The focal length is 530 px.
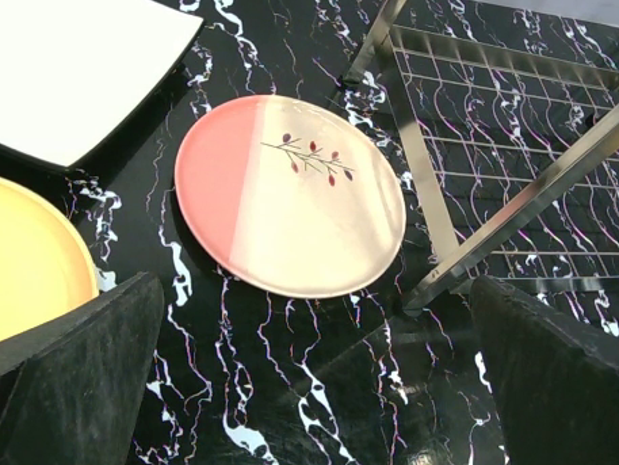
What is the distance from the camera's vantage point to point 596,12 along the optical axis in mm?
854

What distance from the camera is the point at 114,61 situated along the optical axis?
44.7cm

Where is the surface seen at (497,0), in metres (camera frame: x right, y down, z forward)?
(0.288, -0.354, 0.784)

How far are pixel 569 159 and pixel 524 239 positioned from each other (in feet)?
0.915

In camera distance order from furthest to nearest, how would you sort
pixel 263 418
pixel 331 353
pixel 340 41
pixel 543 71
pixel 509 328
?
pixel 543 71 > pixel 340 41 > pixel 331 353 > pixel 263 418 > pixel 509 328

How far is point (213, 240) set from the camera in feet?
1.363

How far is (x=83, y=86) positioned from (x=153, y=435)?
0.899 ft

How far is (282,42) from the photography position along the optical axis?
0.574 meters

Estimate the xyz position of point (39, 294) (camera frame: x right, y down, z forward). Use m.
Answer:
(-0.176, 0.041, 0.350)

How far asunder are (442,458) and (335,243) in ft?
0.618

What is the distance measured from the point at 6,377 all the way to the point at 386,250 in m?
0.403

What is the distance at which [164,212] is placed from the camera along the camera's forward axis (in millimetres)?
425

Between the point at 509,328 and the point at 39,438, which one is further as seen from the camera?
the point at 509,328

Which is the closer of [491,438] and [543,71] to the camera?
[491,438]

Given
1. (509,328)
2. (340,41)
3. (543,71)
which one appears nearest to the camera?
(509,328)

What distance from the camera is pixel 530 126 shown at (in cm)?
65.2

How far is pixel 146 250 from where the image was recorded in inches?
15.92

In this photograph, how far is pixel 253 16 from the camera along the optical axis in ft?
1.903

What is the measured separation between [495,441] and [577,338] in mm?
372

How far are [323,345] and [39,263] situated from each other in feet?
0.690

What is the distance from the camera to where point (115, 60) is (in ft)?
1.471

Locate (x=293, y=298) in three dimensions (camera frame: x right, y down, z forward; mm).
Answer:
(-13, 53, 425)
